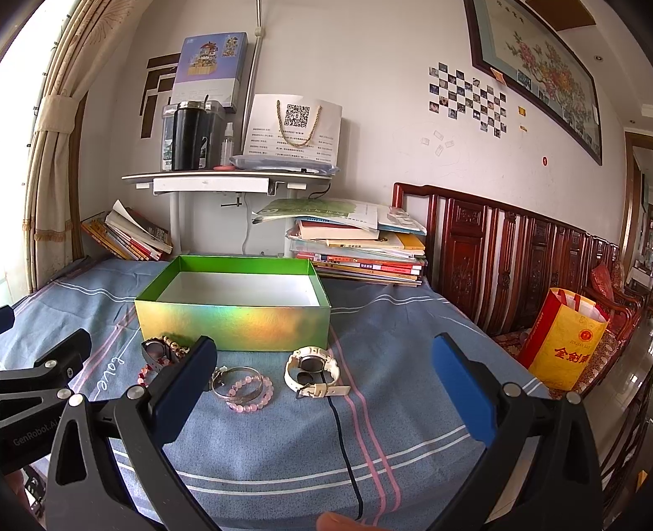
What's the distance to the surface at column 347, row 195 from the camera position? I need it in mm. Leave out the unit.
785

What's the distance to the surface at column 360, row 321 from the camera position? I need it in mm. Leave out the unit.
435

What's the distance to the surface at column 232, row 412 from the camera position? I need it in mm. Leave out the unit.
231

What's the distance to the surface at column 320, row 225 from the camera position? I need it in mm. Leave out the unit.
540

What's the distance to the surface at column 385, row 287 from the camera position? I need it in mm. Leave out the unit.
559

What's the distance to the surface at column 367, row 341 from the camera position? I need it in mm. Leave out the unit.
389

